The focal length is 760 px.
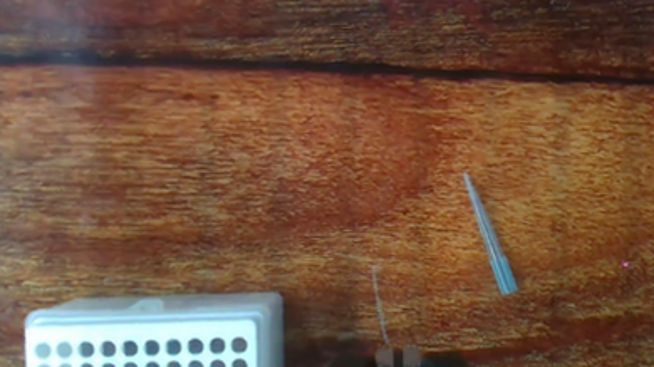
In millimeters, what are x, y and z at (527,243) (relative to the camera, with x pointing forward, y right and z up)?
(411, 111, -34)

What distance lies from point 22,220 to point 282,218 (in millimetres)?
142

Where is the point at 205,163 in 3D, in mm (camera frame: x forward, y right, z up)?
(428, -66, 11)

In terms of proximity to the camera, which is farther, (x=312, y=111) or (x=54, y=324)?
(x=312, y=111)

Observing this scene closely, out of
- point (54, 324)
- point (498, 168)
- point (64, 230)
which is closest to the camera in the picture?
point (54, 324)

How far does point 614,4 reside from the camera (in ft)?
1.313

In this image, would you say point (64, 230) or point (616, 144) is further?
point (64, 230)

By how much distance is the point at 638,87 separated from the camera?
0.401 meters

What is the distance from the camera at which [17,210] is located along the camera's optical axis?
44.0 centimetres

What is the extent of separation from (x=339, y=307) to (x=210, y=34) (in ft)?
0.547

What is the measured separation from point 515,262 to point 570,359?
0.202 feet

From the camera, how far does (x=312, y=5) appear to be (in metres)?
0.418

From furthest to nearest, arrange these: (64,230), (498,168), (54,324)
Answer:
(64,230), (498,168), (54,324)

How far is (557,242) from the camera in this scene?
409mm

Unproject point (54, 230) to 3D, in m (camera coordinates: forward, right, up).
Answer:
(0.439, -0.148, -0.025)

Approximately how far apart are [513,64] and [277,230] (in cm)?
16.0

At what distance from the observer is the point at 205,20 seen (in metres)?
0.425

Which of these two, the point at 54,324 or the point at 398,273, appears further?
the point at 398,273

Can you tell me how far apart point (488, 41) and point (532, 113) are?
0.047 m

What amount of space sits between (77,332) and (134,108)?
0.124m

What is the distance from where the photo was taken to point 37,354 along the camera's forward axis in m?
0.384

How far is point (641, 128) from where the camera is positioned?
402mm

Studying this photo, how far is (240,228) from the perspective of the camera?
428 mm
